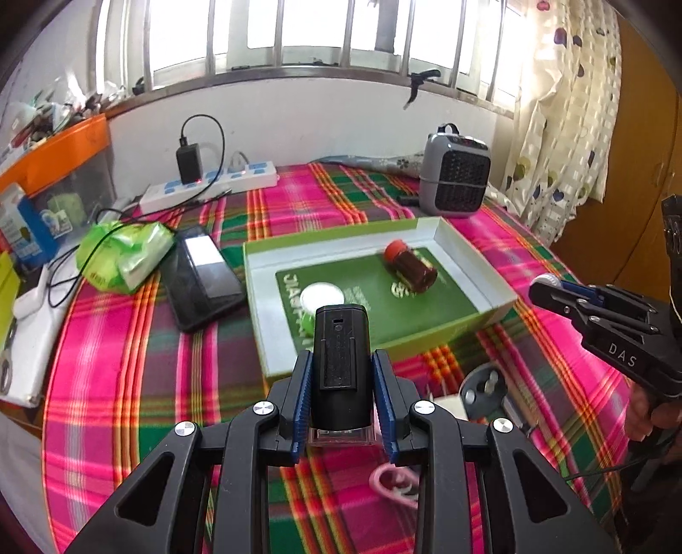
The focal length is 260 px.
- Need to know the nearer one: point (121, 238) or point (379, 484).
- Point (379, 484)
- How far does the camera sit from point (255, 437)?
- 0.063 m
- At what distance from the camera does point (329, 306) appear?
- 0.127 m
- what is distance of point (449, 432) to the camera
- 0.063 m
